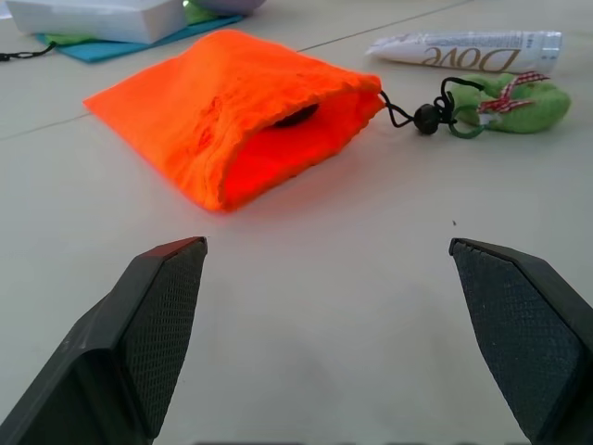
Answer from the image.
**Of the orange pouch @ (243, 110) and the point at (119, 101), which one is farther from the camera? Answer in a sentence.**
When the point at (119, 101) and the orange pouch @ (243, 110) are compared by camera distance, the farther is the point at (119, 101).

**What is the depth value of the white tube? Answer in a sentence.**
The white tube lies at roughly 12 inches from the camera.

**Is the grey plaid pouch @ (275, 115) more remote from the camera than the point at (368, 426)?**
I can't see the grey plaid pouch here.

